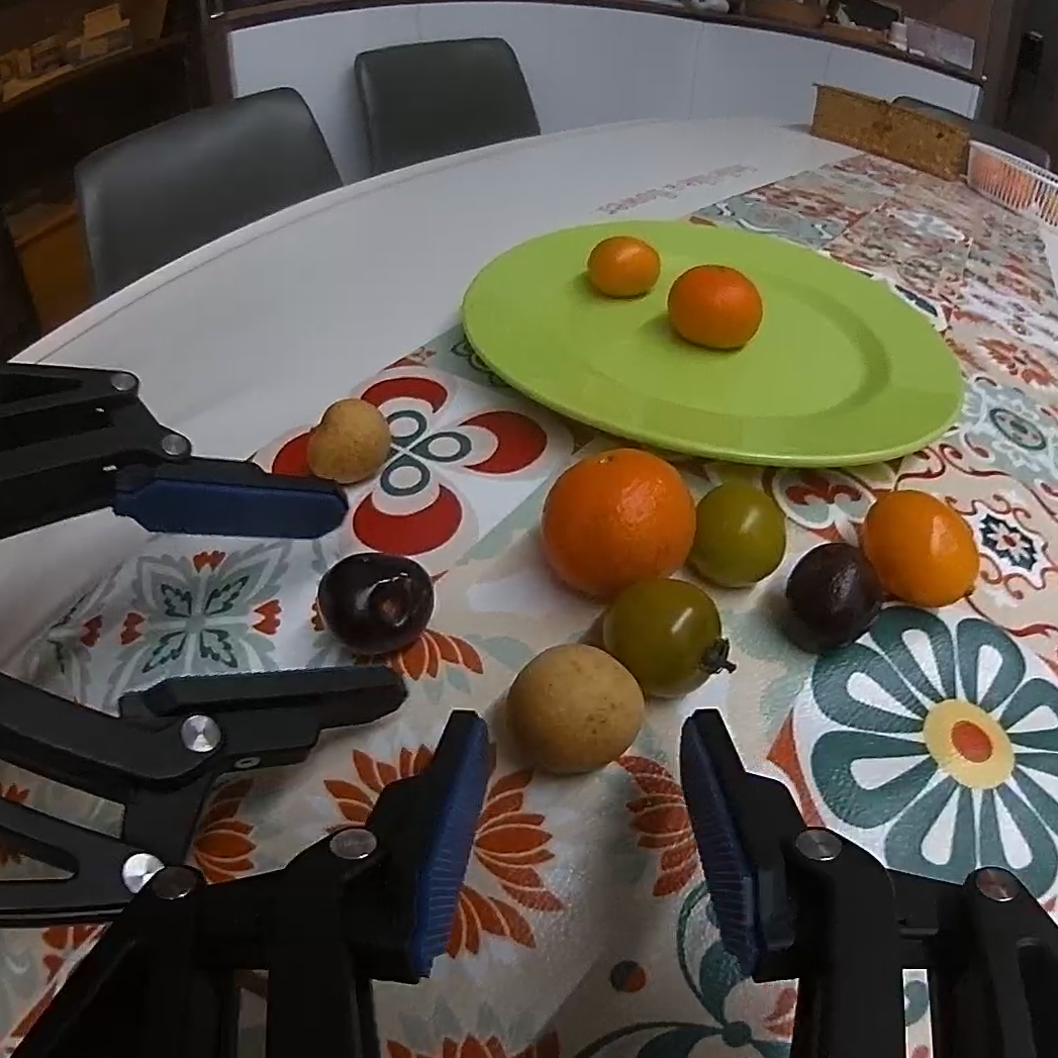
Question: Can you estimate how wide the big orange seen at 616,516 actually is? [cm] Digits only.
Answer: 3.8

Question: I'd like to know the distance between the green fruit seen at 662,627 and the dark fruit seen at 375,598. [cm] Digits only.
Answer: 6.6

